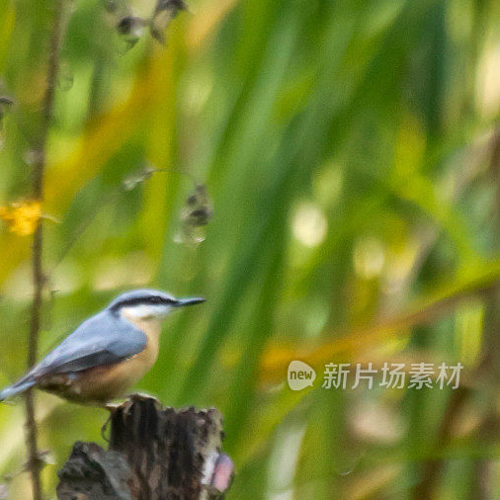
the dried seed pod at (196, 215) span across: 18 millimetres
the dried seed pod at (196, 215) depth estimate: 868 millimetres
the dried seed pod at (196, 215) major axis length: 37 millimetres
